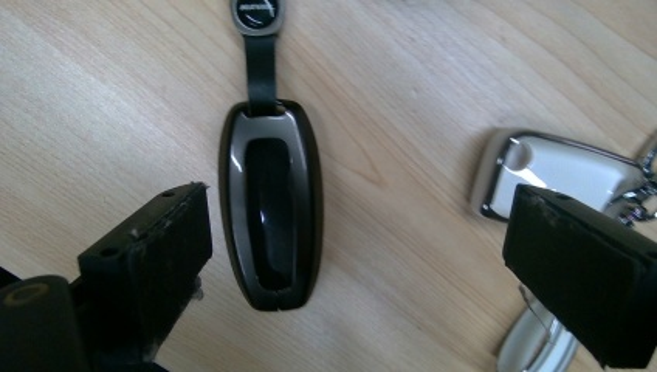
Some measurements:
Work out how long the key fob @ (270, 174) is. Report lengths in m. 0.080 meters
Across, is the key fob @ (270, 174) bigger than 0.06 meters? no
How far does the key fob @ (270, 174) lie from the point of view of this shot in m? 0.130 meters
